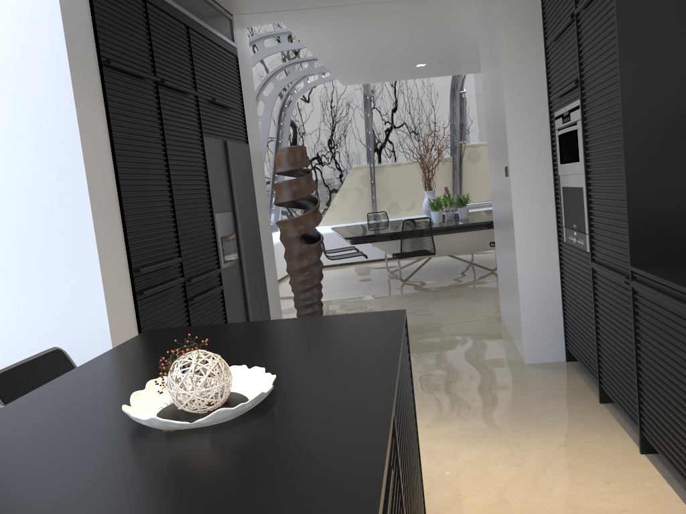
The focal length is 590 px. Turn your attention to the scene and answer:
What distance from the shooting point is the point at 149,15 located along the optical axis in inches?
139

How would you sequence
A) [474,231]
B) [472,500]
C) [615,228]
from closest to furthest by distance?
[472,500] < [615,228] < [474,231]

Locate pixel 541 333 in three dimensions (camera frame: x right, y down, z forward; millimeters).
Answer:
(1355, 523, 4053)

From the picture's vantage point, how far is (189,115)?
398 cm

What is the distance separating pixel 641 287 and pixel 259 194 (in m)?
3.64

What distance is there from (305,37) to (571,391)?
429cm

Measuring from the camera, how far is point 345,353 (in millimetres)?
1671

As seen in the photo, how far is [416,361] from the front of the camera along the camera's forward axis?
4.43 m

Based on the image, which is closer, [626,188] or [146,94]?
[626,188]

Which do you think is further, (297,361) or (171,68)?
(171,68)

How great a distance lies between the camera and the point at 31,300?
9.48ft

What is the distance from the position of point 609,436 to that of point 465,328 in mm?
2373

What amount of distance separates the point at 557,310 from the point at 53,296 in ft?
10.1

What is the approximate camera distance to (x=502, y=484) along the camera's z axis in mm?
2526

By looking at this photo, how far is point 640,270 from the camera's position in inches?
96.5

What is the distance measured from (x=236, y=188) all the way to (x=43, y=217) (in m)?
2.05

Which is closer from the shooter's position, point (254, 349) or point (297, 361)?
point (297, 361)

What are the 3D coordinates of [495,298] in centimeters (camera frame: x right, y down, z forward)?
(163, 45, 636)

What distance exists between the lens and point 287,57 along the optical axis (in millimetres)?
8224

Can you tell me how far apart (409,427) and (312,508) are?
98cm

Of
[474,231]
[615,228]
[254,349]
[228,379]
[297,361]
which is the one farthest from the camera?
[474,231]

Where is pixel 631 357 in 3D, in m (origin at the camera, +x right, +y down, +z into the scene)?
(1.31, 0.45, 2.69)

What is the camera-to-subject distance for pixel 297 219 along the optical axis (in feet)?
19.7
